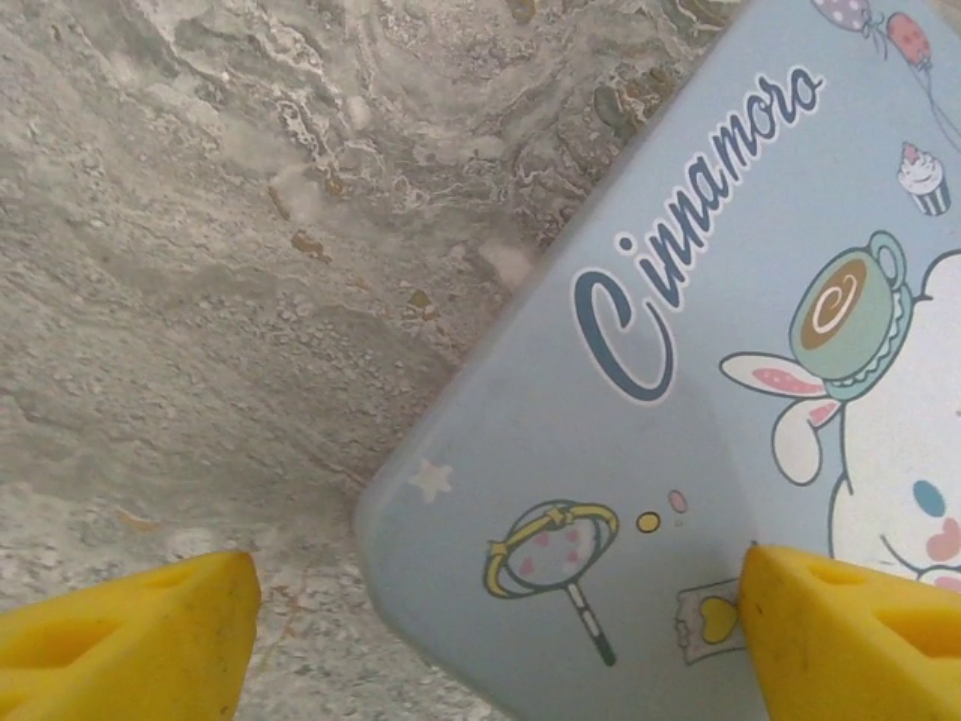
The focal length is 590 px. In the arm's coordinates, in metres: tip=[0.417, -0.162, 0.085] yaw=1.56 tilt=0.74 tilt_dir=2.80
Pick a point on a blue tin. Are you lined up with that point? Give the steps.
Blue tin: at (676, 436)
Spot straight below the gripper: (496, 583)
Gap right in the image ≈ 0.029 m
Gap up in the image ≈ 0.023 m
Image right, in the arm's axes = (cos(yaw), sin(yaw)) = (cos(1.56), sin(1.56)) = (0.011, 1.000)
Image up, in the arm's axes = (-sin(yaw), cos(yaw)) = (-1.000, 0.011)
Move = gap right × image right + gap up × image up = 0.029 × (0.011, 1.000) + 0.023 × (-1.000, 0.011) = (-0.023, 0.029) m
Goal = tip + move = (0.417, -0.162) + (-0.023, 0.029) = (0.394, -0.133) m
Length of the move = √((-0.023)² + 0.029²) = 0.037 m
Lined up (within 0.02 m)? 0.037 ≥ 0.02, so no
